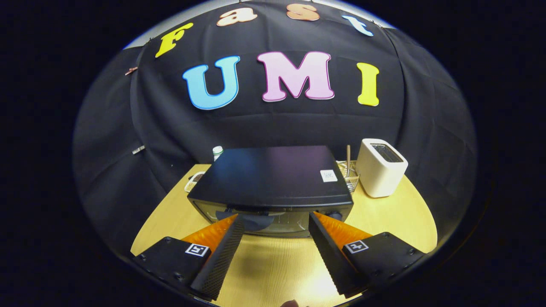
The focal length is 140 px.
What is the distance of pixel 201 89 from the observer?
0.596 metres

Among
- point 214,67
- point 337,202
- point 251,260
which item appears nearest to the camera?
point 337,202

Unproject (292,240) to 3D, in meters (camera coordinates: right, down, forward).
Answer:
(0.041, 0.235, 0.296)

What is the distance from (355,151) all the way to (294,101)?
0.525 meters

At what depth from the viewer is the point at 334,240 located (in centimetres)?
8.3

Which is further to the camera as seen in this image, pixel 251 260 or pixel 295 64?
pixel 295 64

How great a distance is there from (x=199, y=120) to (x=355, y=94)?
908 millimetres

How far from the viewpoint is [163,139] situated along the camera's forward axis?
67.0cm

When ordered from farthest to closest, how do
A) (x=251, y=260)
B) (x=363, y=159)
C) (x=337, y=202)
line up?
(x=363, y=159) → (x=251, y=260) → (x=337, y=202)

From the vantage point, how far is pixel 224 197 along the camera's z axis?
230 mm

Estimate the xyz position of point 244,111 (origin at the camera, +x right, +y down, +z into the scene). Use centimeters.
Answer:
(-17.2, -29.0, 69.0)

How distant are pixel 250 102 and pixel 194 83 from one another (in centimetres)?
36.7

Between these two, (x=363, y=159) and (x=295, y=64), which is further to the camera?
(x=295, y=64)

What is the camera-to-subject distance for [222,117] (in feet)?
2.301

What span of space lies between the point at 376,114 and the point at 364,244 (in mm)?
910

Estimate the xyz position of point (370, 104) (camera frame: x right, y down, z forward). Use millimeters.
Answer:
(561, -375, 632)

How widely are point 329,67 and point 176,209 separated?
3.363 feet

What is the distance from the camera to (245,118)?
711mm

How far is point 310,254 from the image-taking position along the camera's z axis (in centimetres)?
25.1

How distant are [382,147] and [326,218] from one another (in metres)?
0.432

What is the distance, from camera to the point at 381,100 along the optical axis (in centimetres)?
60.7

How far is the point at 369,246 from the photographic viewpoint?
0.057 m

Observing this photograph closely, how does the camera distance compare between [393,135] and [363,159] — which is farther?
[393,135]
